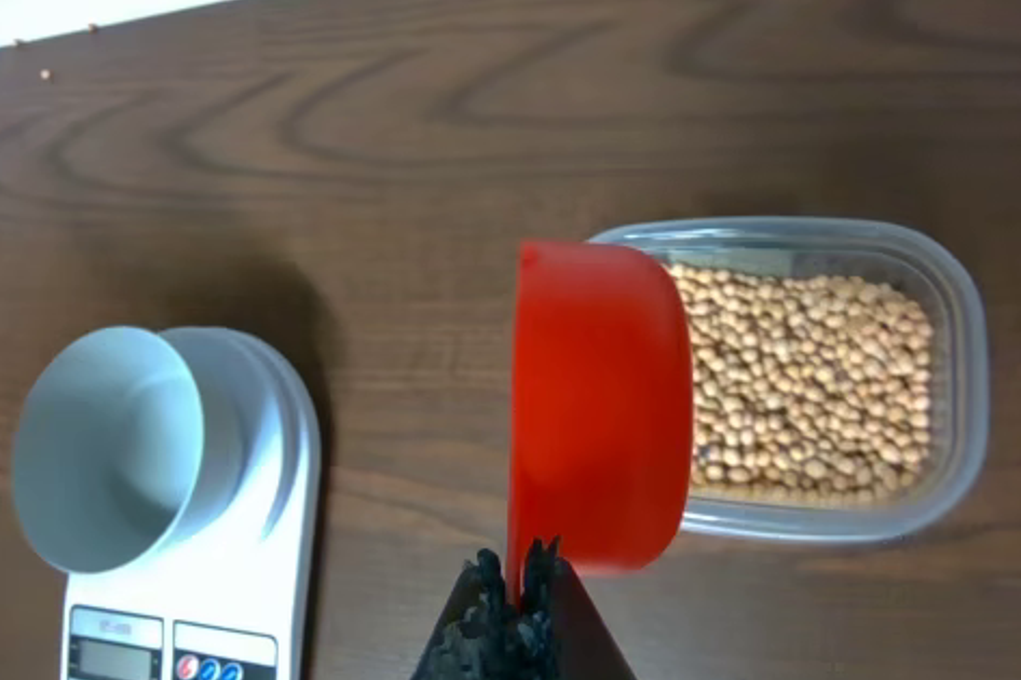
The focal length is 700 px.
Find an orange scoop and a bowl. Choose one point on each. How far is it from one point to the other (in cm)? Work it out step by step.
Orange scoop: at (601, 337), depth ≈ 11.2 cm
Bowl: at (797, 249), depth ≈ 27.2 cm
Offset across the image ≈ 10.9 cm
Depth offset = 27.2 − 11.2 = 16.0 cm
Straight-line distance = √(offset across the image² + depth offset²) = √(10.9² + 16.0²) = 19.4 cm
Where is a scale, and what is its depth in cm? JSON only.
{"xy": [184, 620], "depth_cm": 37.4}
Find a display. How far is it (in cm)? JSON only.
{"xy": [111, 661], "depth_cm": 38.7}
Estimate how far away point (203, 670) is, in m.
0.367
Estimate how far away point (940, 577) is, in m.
0.291
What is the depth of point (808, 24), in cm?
35.5
